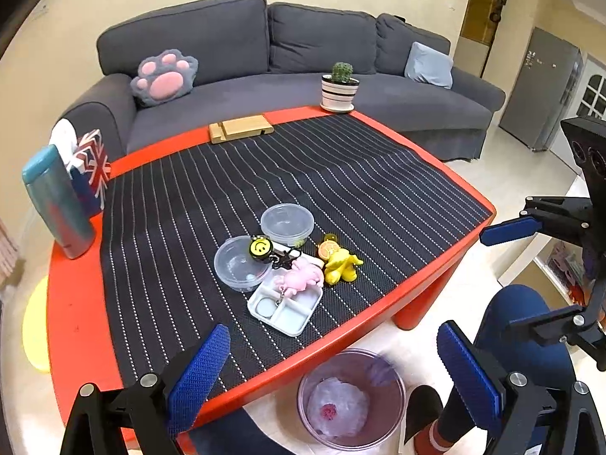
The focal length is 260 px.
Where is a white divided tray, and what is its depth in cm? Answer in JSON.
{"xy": [289, 317], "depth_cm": 23.1}
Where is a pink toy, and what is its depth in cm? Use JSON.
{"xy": [303, 274], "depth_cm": 23.9}
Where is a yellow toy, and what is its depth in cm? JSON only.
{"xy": [341, 264], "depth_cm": 25.8}
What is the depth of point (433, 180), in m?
0.437
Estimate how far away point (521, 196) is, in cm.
146.5
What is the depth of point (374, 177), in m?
0.412
